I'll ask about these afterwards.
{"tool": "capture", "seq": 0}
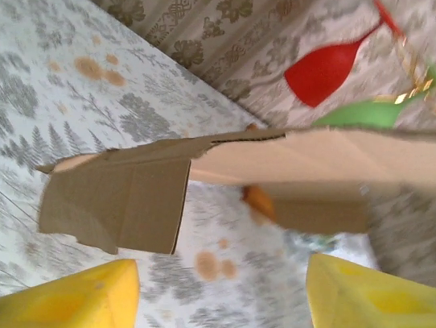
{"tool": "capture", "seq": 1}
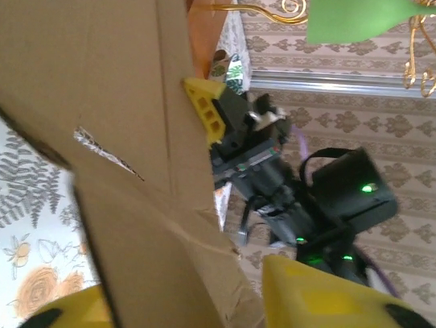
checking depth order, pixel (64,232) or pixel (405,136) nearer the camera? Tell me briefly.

It's pixel (64,232).

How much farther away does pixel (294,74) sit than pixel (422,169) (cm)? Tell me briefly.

Close to 13 cm.

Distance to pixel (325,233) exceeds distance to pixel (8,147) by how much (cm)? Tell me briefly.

Around 11 cm deeper.

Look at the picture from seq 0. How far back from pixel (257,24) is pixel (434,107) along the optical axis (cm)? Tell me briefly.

It's 18 cm farther away.

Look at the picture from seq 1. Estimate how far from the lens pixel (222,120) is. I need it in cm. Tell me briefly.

The depth is 27 cm.

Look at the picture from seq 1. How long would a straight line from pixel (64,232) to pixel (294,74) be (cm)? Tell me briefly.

About 83 cm, straight-line.

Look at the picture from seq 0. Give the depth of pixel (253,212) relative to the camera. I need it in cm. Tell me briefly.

I'd say 57 cm.

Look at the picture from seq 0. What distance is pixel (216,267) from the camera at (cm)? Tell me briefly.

Roughly 44 cm.

